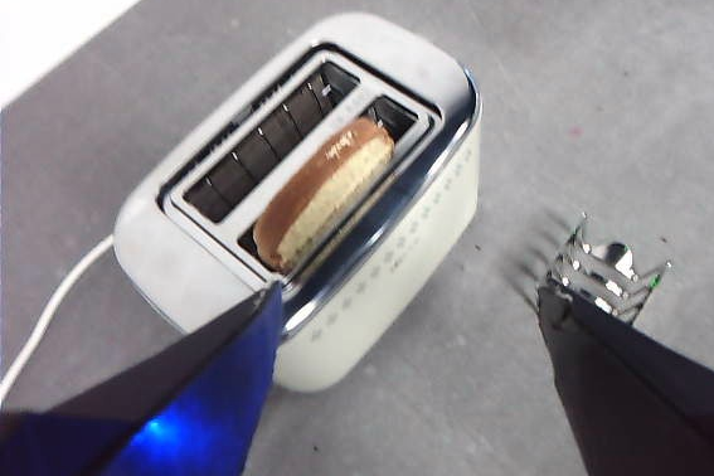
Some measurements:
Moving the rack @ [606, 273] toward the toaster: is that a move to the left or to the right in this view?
left
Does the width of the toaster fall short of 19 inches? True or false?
true
